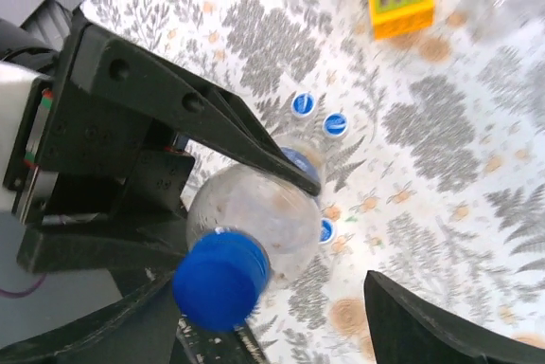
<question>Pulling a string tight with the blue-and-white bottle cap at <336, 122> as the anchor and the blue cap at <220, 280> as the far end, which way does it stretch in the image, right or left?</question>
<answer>Left</answer>
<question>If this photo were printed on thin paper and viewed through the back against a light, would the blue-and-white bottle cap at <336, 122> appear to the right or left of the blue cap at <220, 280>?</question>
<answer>Left</answer>
